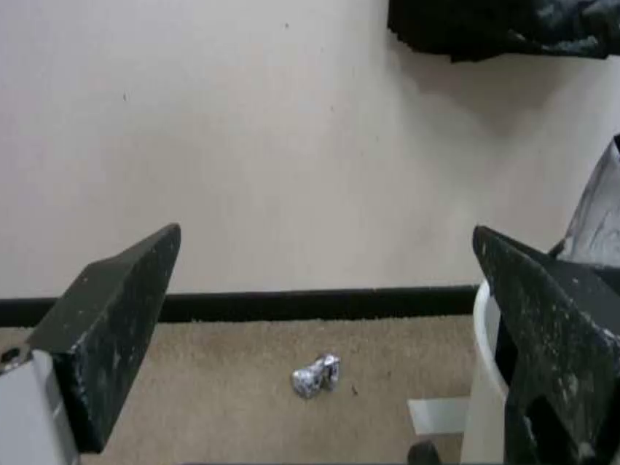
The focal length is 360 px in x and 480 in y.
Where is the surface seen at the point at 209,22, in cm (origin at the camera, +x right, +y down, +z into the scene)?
(-15.6, -24.5, 54.9)

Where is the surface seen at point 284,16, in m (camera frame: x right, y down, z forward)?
(-0.039, -0.251, 0.551)

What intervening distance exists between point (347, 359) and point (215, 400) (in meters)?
0.25

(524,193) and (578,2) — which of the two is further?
(524,193)

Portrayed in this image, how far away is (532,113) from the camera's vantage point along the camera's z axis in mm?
616

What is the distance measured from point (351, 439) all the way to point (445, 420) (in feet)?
0.52

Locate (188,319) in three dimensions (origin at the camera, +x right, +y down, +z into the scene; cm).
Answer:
(-25.3, 13.6, 73.1)

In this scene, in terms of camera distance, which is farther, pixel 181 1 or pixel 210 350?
pixel 210 350

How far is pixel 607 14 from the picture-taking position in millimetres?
438

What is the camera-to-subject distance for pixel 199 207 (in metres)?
0.66

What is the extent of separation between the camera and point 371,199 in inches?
26.12

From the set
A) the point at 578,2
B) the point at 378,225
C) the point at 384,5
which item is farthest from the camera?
the point at 378,225

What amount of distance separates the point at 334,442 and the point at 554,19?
530 millimetres

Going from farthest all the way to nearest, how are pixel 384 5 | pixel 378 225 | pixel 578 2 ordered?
1. pixel 378 225
2. pixel 384 5
3. pixel 578 2

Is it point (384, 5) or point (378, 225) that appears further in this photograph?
point (378, 225)

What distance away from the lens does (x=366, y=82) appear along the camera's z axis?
23.19 inches

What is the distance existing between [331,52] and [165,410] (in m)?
0.53

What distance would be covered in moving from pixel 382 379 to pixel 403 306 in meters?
0.14

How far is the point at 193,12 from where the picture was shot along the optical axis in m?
0.54

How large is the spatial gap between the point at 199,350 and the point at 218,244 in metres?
0.16

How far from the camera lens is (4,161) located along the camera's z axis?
0.62m

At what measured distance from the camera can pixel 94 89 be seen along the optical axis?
578 millimetres

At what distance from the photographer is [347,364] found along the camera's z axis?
2.185 ft
